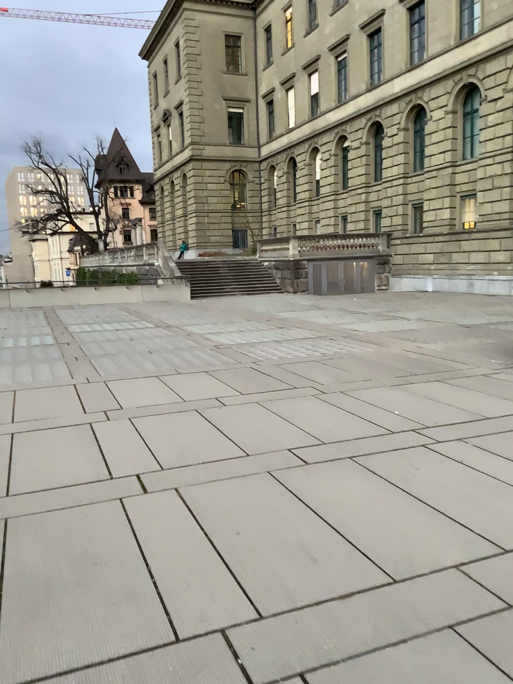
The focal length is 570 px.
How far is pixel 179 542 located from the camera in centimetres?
337

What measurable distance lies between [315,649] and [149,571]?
3.43 feet

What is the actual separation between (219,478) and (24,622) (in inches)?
74.7

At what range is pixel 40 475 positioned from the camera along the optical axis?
14.6 feet

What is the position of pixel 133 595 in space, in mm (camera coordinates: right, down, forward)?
(-605, 1299, 2818)

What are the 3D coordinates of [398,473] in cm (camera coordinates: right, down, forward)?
(110, 106, 435)

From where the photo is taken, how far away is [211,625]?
2.58 meters

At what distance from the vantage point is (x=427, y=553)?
318 centimetres

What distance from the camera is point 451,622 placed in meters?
2.56

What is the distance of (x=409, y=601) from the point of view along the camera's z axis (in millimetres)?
2725

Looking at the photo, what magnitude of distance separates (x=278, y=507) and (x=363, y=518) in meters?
0.57

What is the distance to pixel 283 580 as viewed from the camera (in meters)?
2.93

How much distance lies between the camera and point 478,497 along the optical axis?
3.92 m

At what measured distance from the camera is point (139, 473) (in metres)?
4.47

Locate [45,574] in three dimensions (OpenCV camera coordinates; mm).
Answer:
(-1121, 1282, 3029)
